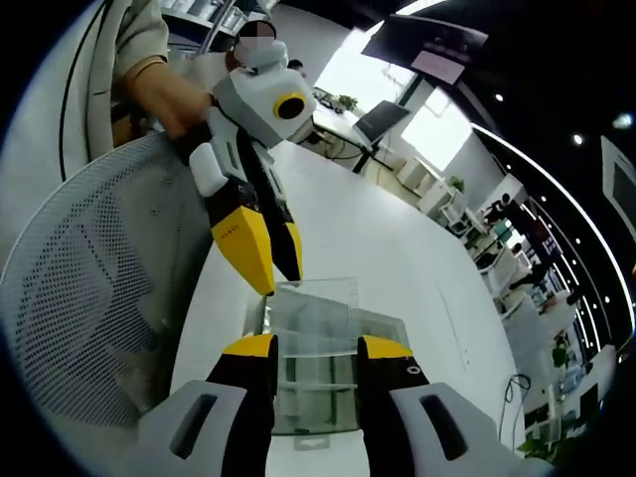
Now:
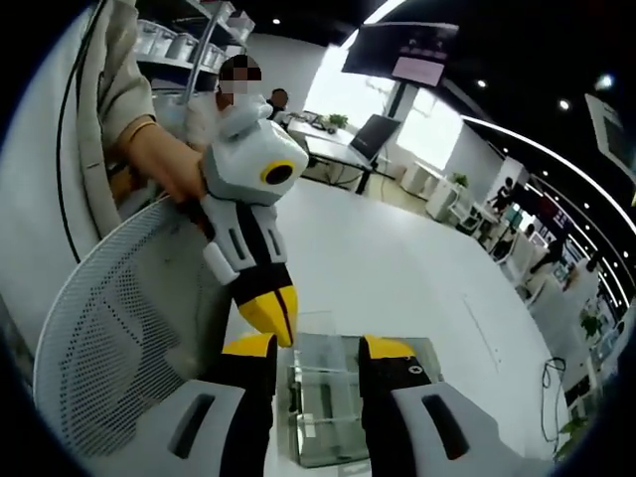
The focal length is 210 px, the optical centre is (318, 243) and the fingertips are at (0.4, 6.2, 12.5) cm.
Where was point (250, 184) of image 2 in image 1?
[260, 112]
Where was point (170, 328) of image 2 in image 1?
[145, 273]
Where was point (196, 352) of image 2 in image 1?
[167, 303]
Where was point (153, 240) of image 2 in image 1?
[143, 173]
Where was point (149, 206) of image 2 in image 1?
[149, 135]
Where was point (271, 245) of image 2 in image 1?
[272, 181]
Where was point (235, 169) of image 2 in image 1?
[251, 91]
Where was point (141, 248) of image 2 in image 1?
[128, 178]
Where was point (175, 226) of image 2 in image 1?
[168, 162]
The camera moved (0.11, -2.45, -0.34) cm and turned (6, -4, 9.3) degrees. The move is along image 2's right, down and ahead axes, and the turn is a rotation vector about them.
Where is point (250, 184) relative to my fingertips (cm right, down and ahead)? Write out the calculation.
Match in image 1: (260, 112)
Lens distortion: too large to triangulate
Estimated depth ~ 15.0 cm
Right of the camera ~ -5.2 cm
Down from the camera ~ -4.5 cm
Offset = (right, down, depth) - fingertips = (-5.2, -4.5, 15.0) - (0.4, 6.2, 12.5) = (-5.6, -10.7, 2.5) cm
If I closed now, would that point be between the fingertips? no
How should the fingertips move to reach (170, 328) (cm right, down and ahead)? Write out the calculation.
Match in image 1: (145, 273)
Lens distortion: too large to triangulate
Estimated depth ~ 18.1 cm
Right of the camera ~ -16.9 cm
Down from the camera ~ 9.7 cm
Offset = (right, down, depth) - fingertips = (-16.9, 9.7, 18.1) - (0.4, 6.2, 12.5) = (-17.3, 3.5, 5.6) cm
If I closed now, would that point be between the fingertips? no
